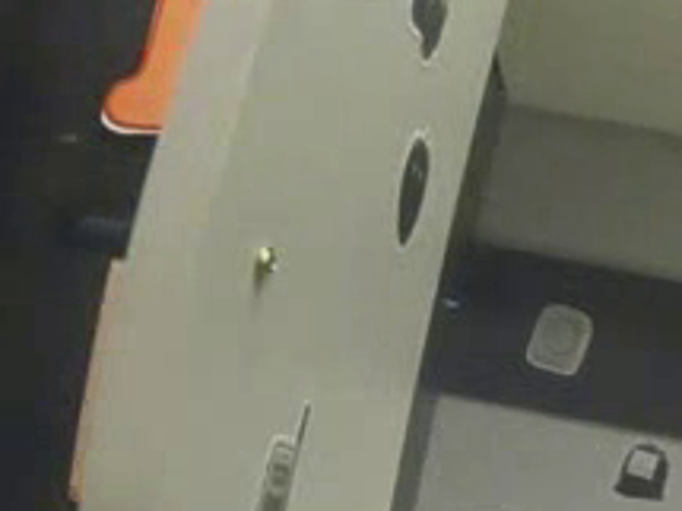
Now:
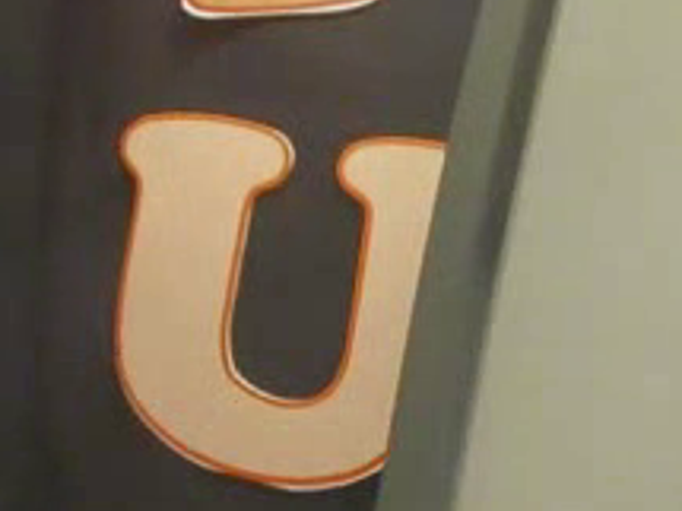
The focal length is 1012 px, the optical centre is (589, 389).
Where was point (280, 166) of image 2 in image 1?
hidden
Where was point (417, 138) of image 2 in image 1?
hidden
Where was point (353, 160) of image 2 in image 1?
hidden
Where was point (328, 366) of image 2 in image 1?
hidden
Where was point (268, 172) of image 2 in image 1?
hidden
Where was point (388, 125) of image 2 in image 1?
hidden
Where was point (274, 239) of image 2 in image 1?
hidden
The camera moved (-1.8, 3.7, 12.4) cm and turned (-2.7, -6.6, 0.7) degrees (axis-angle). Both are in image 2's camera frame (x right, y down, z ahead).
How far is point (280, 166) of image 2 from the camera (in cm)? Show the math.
Match in image 1: hidden, so can't triangulate
Depth by eye ≈ 75.4 cm
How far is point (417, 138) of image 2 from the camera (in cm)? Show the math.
Match in image 1: hidden, so can't triangulate
Depth by eye ≈ 75.0 cm
